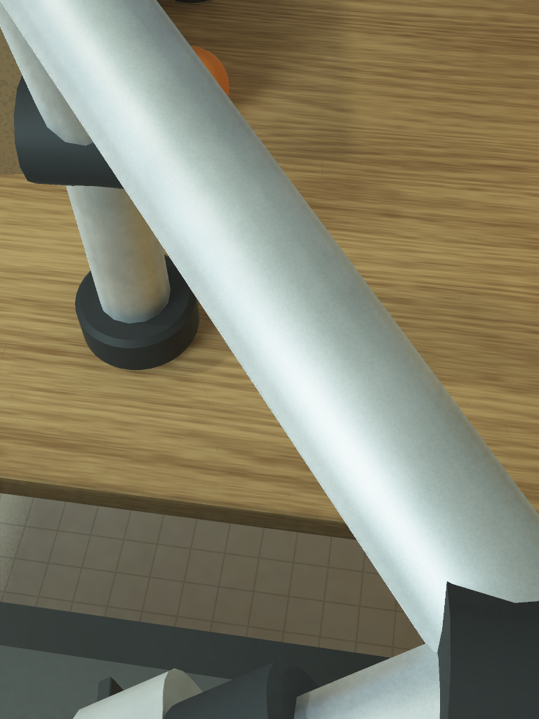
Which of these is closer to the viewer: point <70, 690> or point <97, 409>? point <70, 690>
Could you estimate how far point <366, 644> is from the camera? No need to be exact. 47 in
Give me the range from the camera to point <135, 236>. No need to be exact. 21 in
